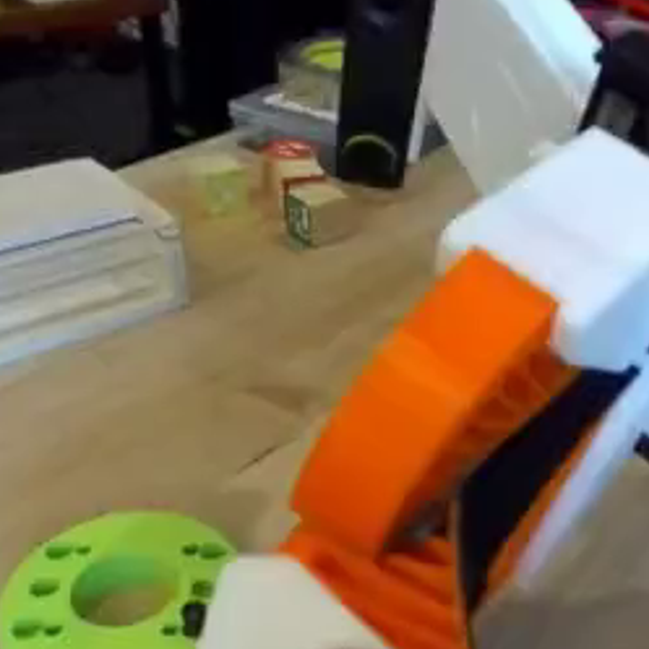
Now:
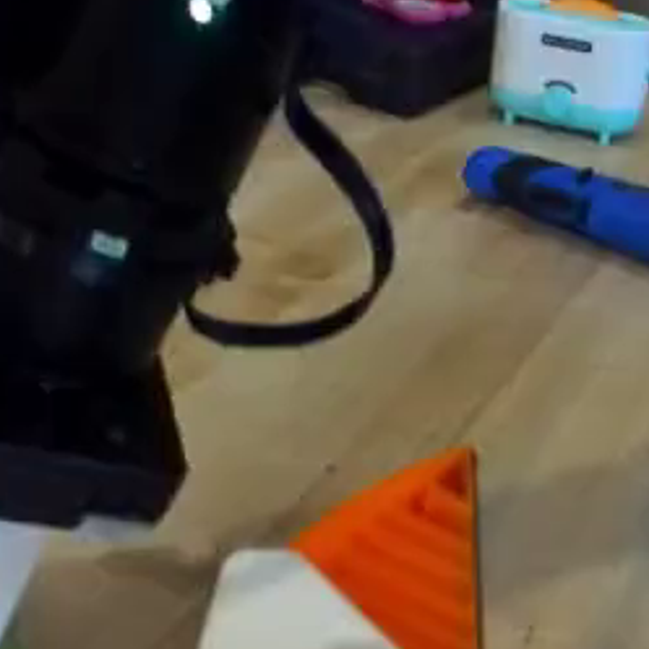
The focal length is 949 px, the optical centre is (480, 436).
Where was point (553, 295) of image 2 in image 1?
out of view
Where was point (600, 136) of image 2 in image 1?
out of view
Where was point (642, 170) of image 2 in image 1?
out of view
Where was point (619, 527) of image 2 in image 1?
out of view
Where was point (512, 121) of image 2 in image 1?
out of view
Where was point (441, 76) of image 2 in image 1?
hidden
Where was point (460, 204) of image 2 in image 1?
out of view
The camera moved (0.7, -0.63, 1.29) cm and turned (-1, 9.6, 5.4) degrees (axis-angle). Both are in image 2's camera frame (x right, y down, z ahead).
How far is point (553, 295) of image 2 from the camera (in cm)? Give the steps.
Same point in image 1: out of view, so can't triangulate
Depth by eye ≈ 58.5 cm
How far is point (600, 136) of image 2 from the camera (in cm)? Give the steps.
Same point in image 1: out of view, so can't triangulate
Depth by eye ≈ 80.6 cm
